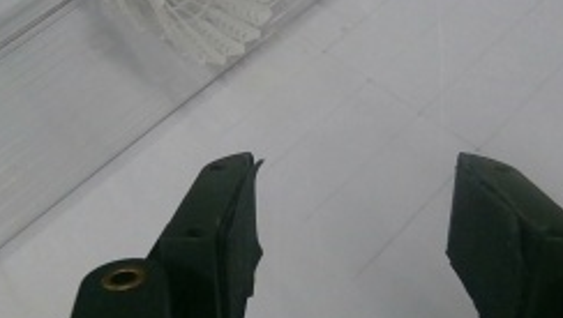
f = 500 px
Relative to the camera, pixel (215,54) sits at a depth of 25.8 cm.
In this image, the depth of pixel (47,123) is roughly 26.2 cm.
For pixel (38,111) versus pixel (243,185), closer to the camera is pixel (243,185).
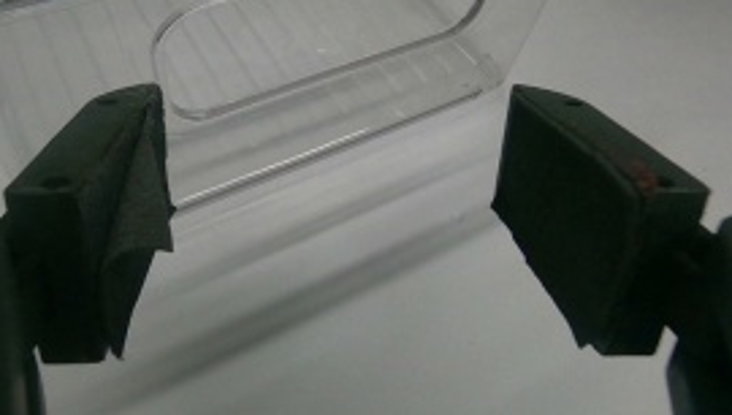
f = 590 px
Relative to the camera, pixel (397,337) sits at a depth of 15.4 cm.
In this image, the depth of pixel (592,413) is roughly 15.4 cm.
For pixel (660,223) versus pixel (191,88), closer to the camera is pixel (660,223).
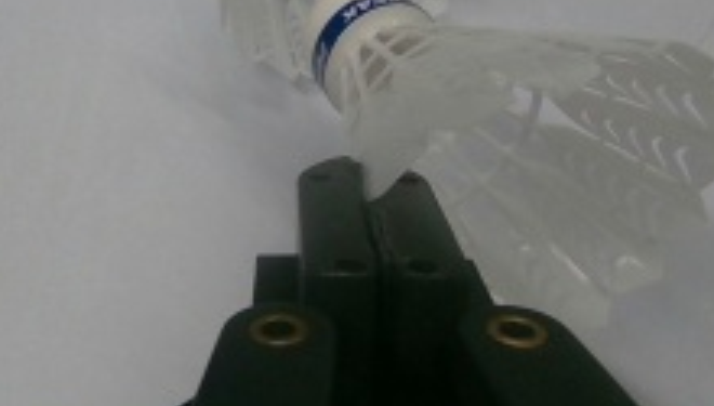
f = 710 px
Relative to the camera, pixel (150,63) sits at a depth of 19.7 cm.
In this image, the depth of pixel (686,37) is roughly 18.7 cm.
For pixel (413,228) versus pixel (676,186), closer to the camera is pixel (413,228).
